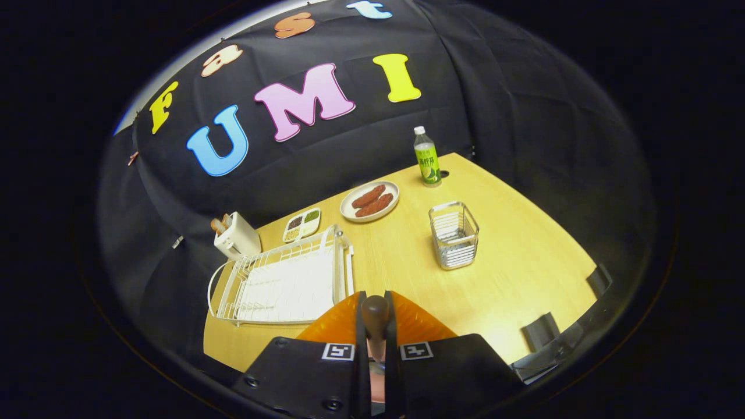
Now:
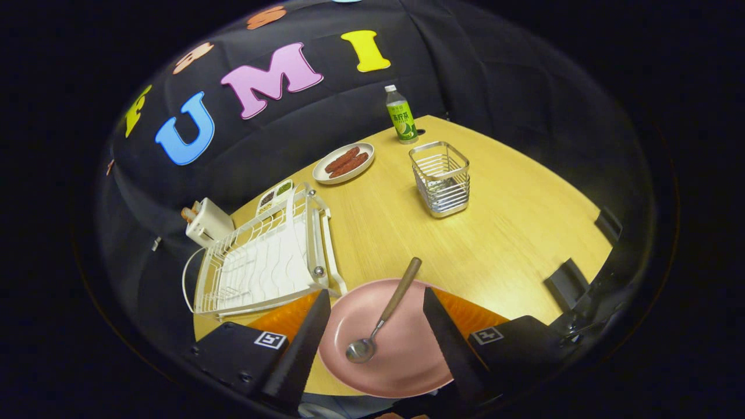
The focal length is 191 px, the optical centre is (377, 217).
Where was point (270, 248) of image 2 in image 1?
[296, 272]
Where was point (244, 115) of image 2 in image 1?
[278, 137]
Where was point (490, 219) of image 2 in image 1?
[490, 274]
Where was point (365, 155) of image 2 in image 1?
[390, 196]
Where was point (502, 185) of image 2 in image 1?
[509, 240]
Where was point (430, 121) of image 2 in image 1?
[454, 162]
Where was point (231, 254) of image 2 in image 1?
[257, 269]
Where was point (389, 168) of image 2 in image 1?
[411, 213]
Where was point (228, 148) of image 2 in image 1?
[259, 168]
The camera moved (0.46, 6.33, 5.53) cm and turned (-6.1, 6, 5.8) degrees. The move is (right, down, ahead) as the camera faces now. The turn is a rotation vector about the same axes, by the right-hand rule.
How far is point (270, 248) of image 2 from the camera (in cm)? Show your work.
Match in image 1: (296, 272)
Lens distortion: too large to triangulate
Depth ~ 40.7 cm
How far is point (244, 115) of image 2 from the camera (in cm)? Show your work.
Match in image 1: (278, 137)
Lens distortion: too large to triangulate
Depth ~ 48.7 cm
